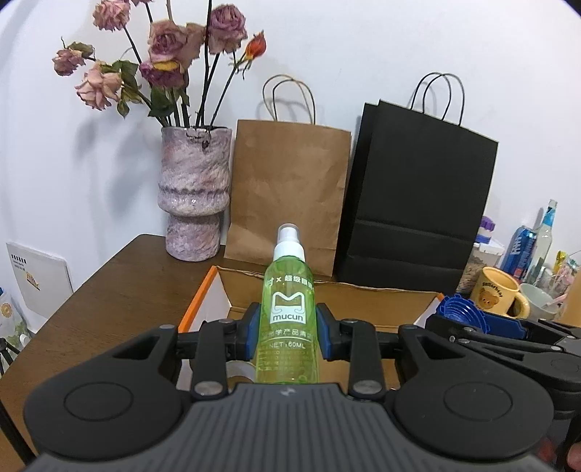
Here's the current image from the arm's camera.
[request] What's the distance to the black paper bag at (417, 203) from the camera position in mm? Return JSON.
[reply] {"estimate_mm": 415}
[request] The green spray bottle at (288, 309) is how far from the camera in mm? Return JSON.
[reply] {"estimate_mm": 132}
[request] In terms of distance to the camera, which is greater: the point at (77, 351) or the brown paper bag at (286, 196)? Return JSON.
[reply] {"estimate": "brown paper bag at (286, 196)"}
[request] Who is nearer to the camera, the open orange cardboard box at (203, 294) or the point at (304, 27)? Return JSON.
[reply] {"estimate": "open orange cardboard box at (203, 294)"}
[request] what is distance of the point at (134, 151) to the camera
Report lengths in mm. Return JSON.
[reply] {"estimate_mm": 505}
